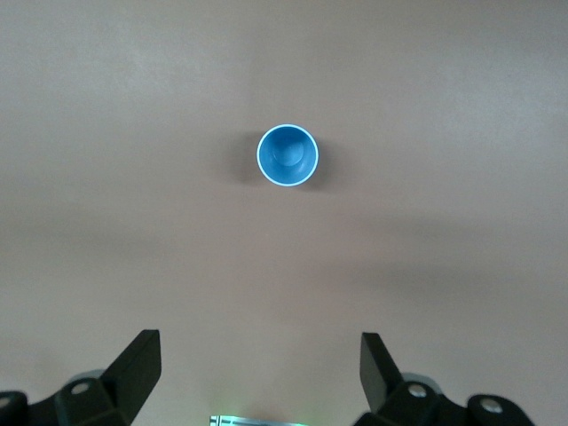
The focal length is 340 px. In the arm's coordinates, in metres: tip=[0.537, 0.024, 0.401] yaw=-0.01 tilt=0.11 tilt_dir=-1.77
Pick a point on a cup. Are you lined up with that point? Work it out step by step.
Cup: at (287, 153)
Going straight down, the gripper lands at: (282, 196)
Gap right in the picture ≈ 0.008 m
Gap up in the picture ≈ 0.069 m
Picture right, in the arm's axes = (cos(yaw), sin(yaw)) = (cos(-0.01), sin(-0.01)) = (1.000, -0.010)
Picture up, in the arm's axes = (-sin(yaw), cos(yaw)) = (0.010, 1.000)
Move = gap right × picture right + gap up × picture up = 0.008 × (1.000, -0.010) + 0.069 × (0.010, 1.000) = (0.009, 0.069) m
Goal = tip + move = (0.537, 0.024) + (0.009, 0.069) = (0.546, 0.093) m
Length of the move = √(0.009² + 0.069²) = 0.070 m
Lined up (within 0.02 m)? 0.070 ≥ 0.02, so no
